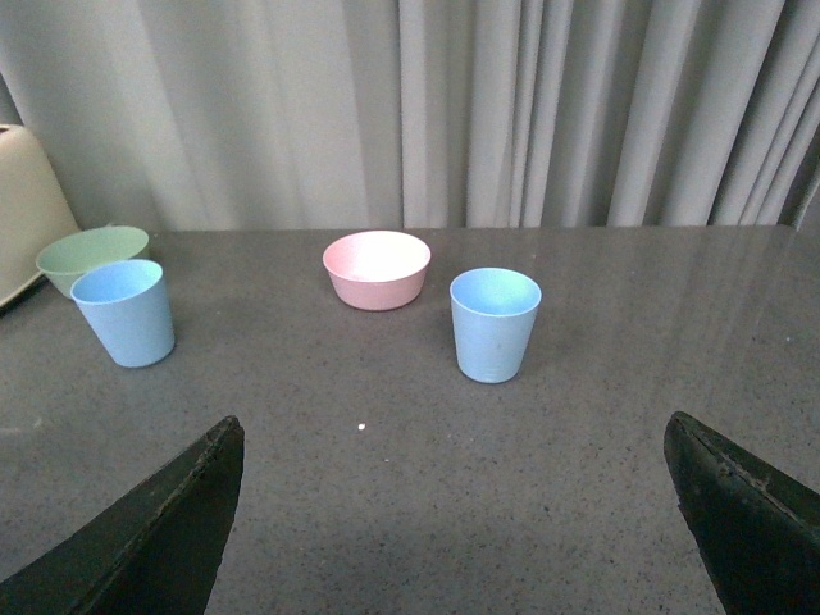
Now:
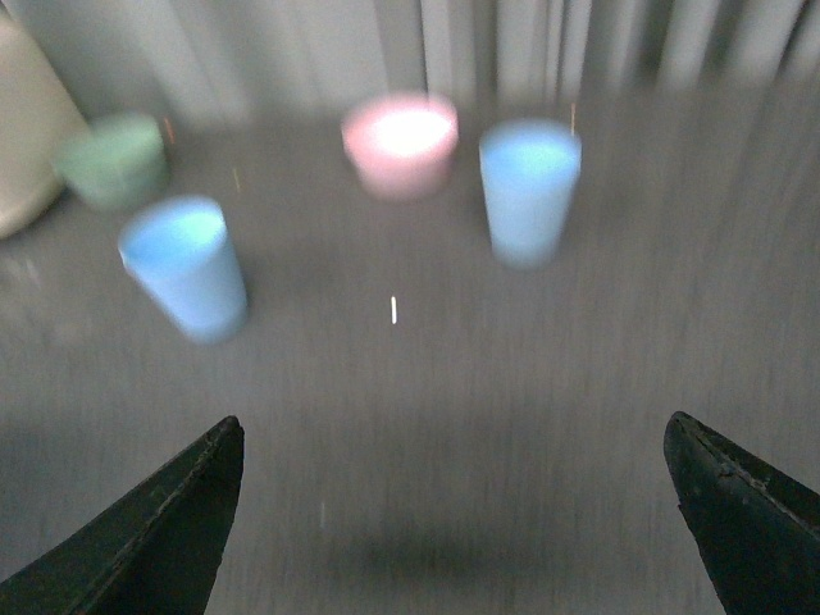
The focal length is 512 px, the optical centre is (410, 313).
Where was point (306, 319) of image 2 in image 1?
[273, 430]
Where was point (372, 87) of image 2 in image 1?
[353, 217]
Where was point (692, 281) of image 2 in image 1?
[643, 412]
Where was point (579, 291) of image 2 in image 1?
[539, 416]
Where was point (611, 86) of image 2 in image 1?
[567, 233]
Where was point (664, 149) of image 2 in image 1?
[614, 290]
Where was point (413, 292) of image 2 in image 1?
[380, 409]
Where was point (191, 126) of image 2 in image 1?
[178, 237]
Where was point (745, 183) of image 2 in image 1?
[686, 325]
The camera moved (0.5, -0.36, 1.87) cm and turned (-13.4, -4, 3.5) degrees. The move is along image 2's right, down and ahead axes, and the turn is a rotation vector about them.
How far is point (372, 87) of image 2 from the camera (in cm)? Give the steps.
Same point in image 1: (353, 217)
Lens distortion: small
With the camera's turn undone = (353, 217) rotated by (13.4, 4, -3.5) degrees = (376, 89)
Disparity in x = 376 - 372 = 4 px, too small to triangulate
Estimated depth ≈ 66.4 cm
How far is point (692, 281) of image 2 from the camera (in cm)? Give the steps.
Same point in image 1: (643, 412)
Lens distortion: small
With the camera's turn undone = (643, 412) rotated by (13.4, 4, -3.5) degrees = (686, 277)
Disparity in x = 686 - 692 = -6 px, too small to triangulate
Estimated depth ≈ 41.1 cm
